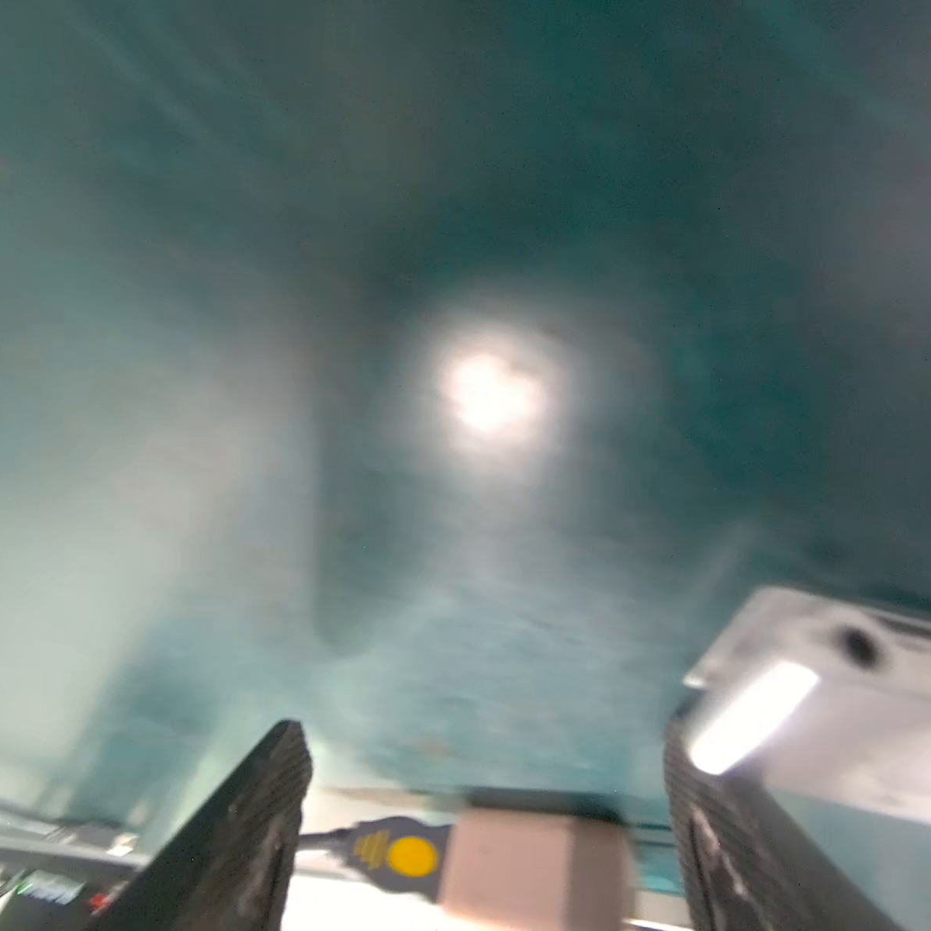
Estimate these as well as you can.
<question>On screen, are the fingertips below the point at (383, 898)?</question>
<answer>no</answer>
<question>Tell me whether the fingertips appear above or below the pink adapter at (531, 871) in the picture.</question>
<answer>above</answer>
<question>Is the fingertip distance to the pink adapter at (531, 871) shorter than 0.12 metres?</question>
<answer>yes</answer>
